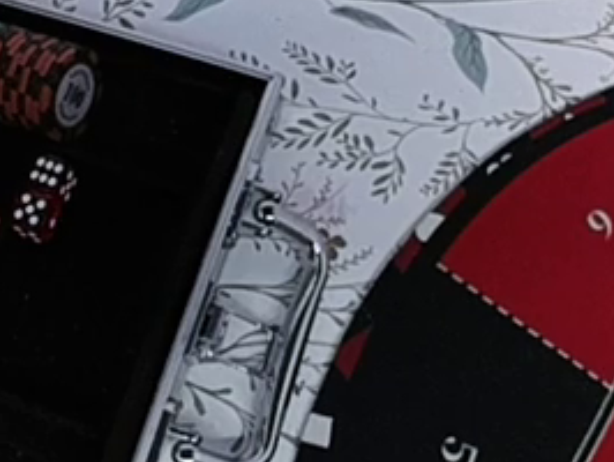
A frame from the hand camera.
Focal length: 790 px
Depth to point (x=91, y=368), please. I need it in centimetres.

29.1cm

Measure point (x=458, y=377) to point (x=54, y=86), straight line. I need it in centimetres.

19.4cm

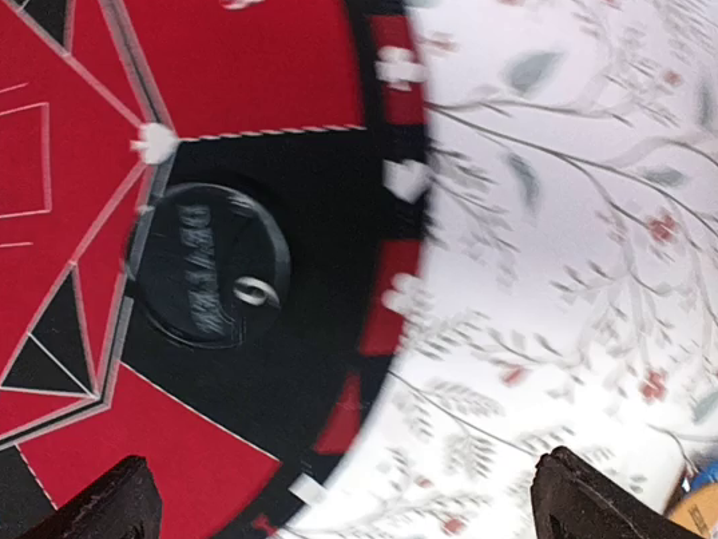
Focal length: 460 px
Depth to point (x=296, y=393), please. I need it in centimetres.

17.0cm

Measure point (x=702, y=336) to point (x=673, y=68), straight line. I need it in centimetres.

12.8cm

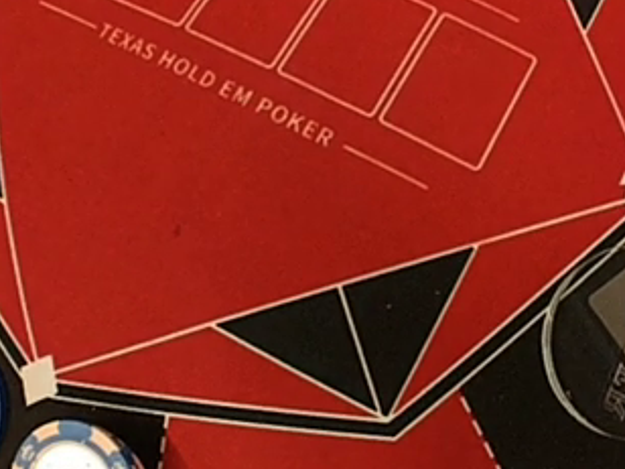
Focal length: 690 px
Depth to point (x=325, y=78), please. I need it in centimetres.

21.9cm

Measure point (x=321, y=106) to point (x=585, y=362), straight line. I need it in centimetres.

11.3cm

